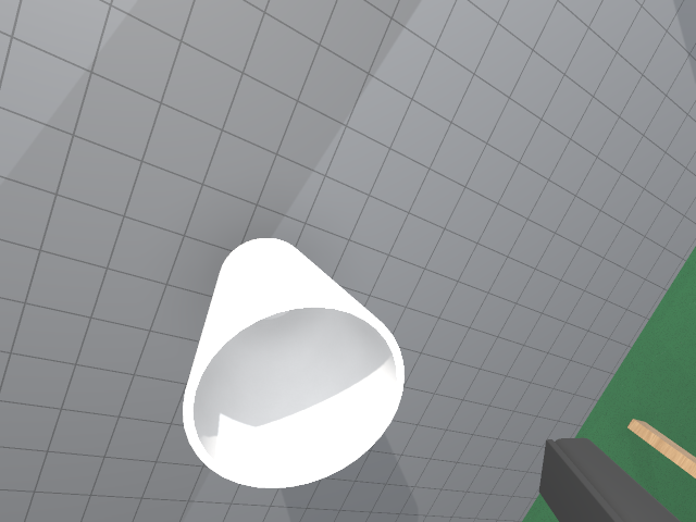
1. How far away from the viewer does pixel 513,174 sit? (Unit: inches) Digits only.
10.2
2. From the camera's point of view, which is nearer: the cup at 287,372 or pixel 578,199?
cup at 287,372
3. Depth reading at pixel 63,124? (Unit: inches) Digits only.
7.0
